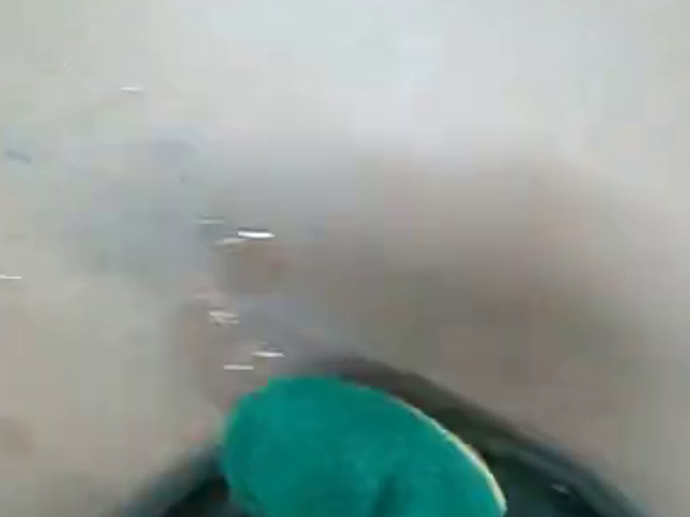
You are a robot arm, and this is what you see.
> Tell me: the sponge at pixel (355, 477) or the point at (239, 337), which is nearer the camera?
sponge at pixel (355, 477)
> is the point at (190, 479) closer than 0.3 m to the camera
Yes
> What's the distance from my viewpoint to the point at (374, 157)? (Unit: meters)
0.169
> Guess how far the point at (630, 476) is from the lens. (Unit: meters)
0.170
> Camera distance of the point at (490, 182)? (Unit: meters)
0.166
